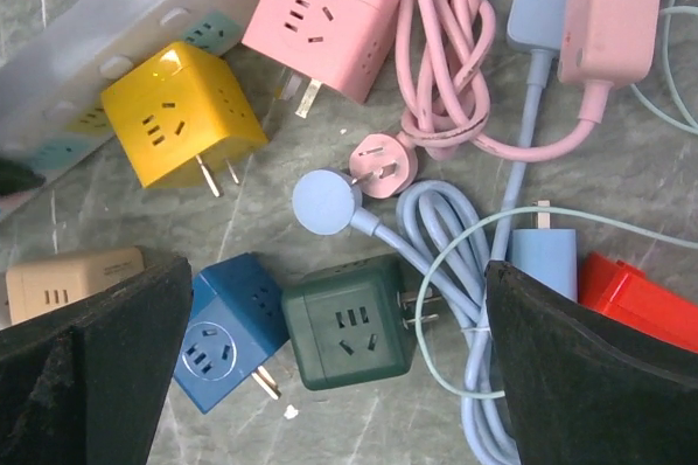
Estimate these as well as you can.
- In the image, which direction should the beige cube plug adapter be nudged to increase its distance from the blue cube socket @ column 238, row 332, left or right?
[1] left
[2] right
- 1
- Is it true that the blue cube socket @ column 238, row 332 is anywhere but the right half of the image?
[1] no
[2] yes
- 2
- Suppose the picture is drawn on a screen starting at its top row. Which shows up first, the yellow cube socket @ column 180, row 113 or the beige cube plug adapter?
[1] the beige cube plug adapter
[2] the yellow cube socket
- 2
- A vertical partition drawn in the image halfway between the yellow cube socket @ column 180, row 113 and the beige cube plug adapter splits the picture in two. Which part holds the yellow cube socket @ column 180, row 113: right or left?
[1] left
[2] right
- 2
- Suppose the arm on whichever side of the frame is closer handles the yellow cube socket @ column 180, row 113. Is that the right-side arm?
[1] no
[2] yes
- 1
